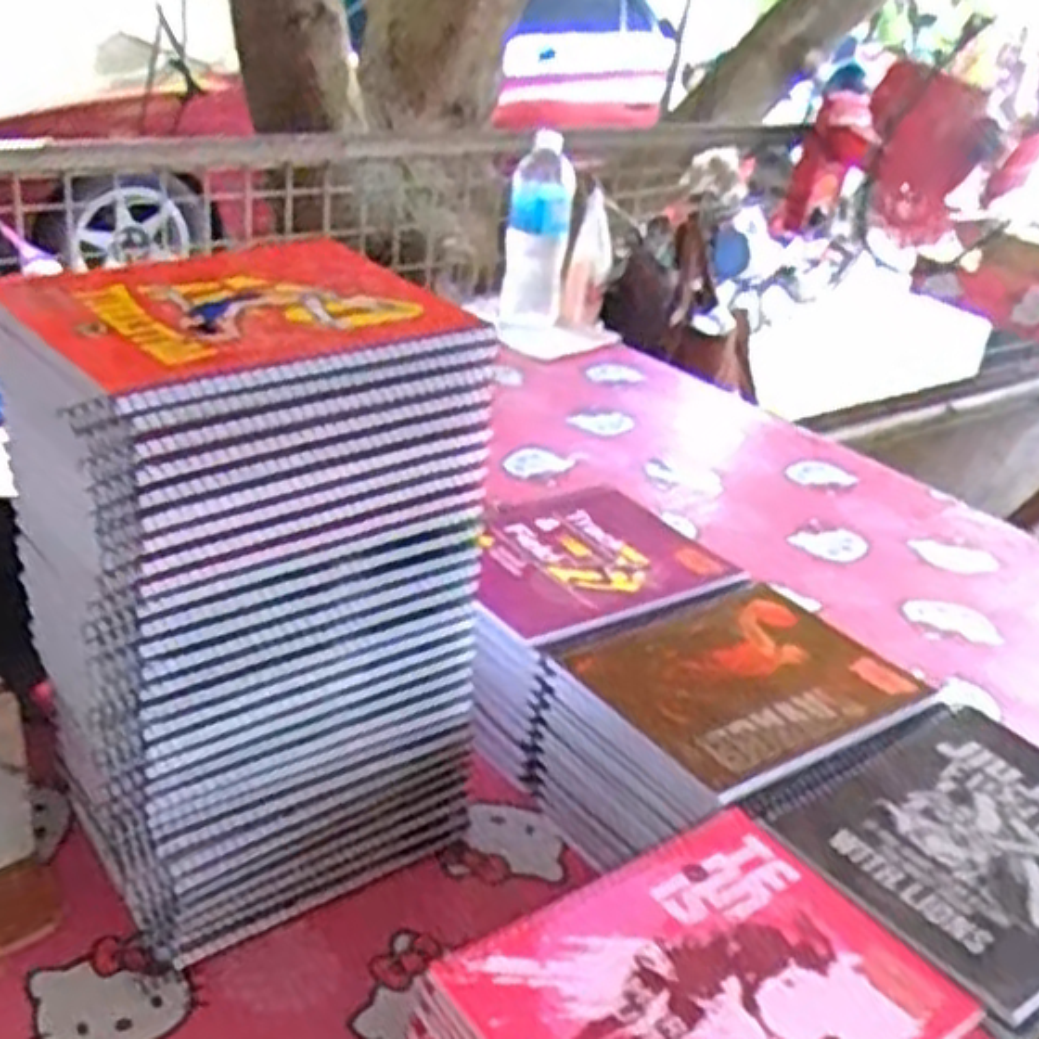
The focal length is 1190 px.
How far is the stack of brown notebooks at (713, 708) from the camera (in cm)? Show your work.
Edges: (544, 815), (869, 648)
Physical size ~ 23.2 cm
Size in pixels = sqrt((869 - 544)**2 + (815 - 648)**2) = 365 px
Distance from the camera = focal length * physical size / size in pixels = 1190 * 23.2 / 365 = 75.6 cm
